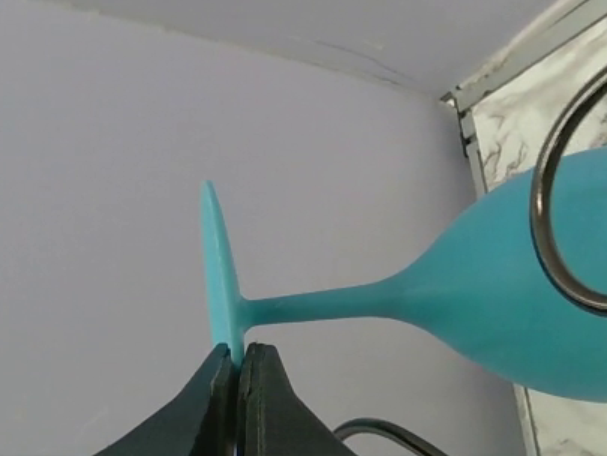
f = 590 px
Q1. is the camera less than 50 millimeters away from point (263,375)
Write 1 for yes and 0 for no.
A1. 0

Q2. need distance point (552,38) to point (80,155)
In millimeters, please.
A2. 398 millimeters

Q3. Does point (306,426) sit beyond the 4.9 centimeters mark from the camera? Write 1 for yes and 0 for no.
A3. 1

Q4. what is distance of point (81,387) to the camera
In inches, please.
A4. 13.8 inches

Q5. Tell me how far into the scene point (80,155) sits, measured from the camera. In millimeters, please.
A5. 406 millimeters

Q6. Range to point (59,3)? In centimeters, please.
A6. 44.1 centimeters

